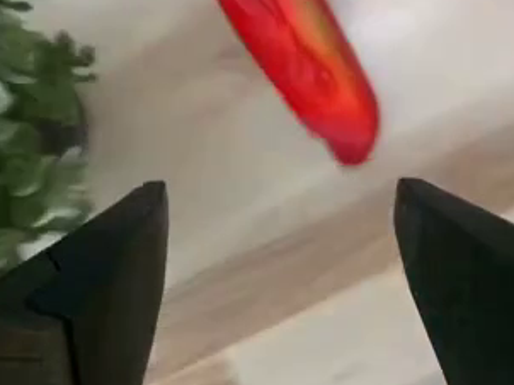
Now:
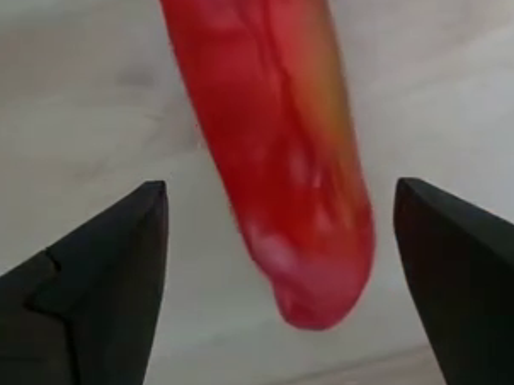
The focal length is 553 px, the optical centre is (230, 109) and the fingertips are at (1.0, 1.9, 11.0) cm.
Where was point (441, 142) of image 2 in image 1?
[409, 41]
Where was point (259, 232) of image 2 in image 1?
[307, 116]
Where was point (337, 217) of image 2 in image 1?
[347, 99]
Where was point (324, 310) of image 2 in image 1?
[356, 151]
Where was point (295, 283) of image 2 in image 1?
[334, 141]
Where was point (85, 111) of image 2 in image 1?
[202, 81]
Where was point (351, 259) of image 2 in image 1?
[363, 120]
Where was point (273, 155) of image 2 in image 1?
[301, 74]
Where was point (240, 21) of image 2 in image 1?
[262, 8]
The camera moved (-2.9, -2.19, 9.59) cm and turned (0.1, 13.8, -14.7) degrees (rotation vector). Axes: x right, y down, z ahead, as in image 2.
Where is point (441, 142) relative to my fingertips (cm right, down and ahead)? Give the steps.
Same point in image 1: (409, 41)
Lens distortion: small
Corrected for the turn = (409, 41) rotated by (-0.1, -13.8, 14.7) degrees = (282, 74)
Disparity in x = 282 − 441 = -159 px
Pixels from centre = 282 − 230 = 52 px
Depth = (focal length × move right − pixels from centre × move ahead) / disparity = (553 × (-2.9) − 52 × 9.59) / (-159) = (-1603.7 − 498.68) / (-159) = -2102.38 / (-159) = 13.2 cm
Right of the camera = (x − centre x) × depth / focal length = (441 − 230) × 13.2 / 553 = 5.0 cm
Down from the camera = (y − centre y) × depth / focal length = (142 − 109) × 13.2 / 553 = 0.8 cm
Offset = (right, down, depth) − fingertips = (5.0, 0.8, 13.2) − (1.0, 1.9, 11.0) = (4.0, -1.1, 2.2) cm
Between the fingers? no
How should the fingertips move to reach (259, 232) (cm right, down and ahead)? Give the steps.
Same point in image 1: (307, 116)
Lens distortion: small
Corrected for the turn = (307, 116) rotated by (-0.1, -13.8, 14.7) degrees = (170, 119)
Disparity in y = 119 − 232 = -113 px
Pixels from centre = 119 − 109 = 10 px
Depth = (focal length × move down − pixels from centre × move ahead) / disparity = (553 × (-2.19) − 10 × 9.59) / (-113) = (-1211.07 − 95.9) / (-113) = -1306.97 / (-113) = 11.6 cm
Right of the camera = (x − centre x) × depth / focal length = (259 − 230) × 11.6 / 553 = 0.6 cm
Down from the camera = (y − centre y) × depth / focal length = (232 − 109) × 11.6 / 553 = 2.6 cm
Offset = (right, down, depth) − fingertips = (0.6, 2.6, 11.6) − (1.0, 1.9, 11.0) = (-0.4, 0.7, 0.6) cm
Between the fingers? yes
